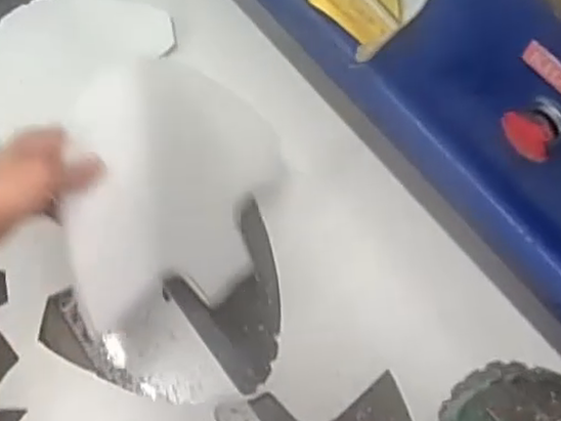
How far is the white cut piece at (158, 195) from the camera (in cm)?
58.6
